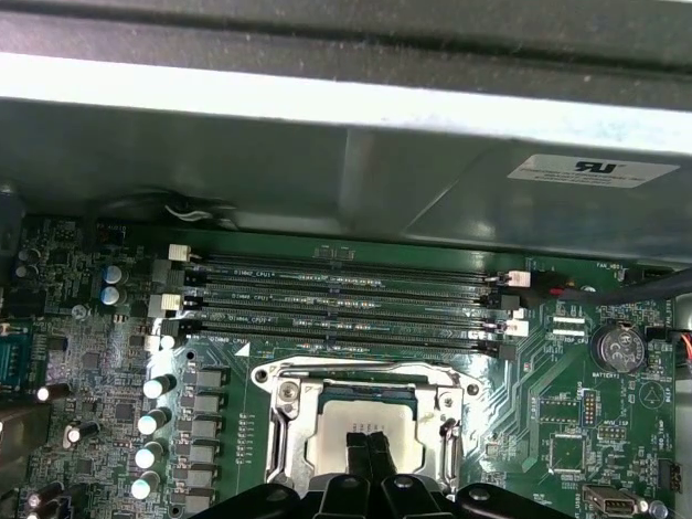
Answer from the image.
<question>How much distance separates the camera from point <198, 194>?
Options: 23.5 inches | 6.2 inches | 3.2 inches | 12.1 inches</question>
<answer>6.2 inches</answer>
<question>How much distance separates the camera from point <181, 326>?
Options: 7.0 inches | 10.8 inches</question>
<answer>7.0 inches</answer>
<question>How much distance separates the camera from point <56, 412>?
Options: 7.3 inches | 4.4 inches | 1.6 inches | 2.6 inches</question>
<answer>7.3 inches</answer>
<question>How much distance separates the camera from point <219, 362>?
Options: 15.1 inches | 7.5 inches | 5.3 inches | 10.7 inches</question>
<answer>7.5 inches</answer>
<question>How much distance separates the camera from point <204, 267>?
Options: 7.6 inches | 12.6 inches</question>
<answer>7.6 inches</answer>
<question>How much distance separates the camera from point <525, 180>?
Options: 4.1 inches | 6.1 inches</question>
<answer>4.1 inches</answer>
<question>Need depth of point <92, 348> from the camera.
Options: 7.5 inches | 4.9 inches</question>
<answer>7.5 inches</answer>
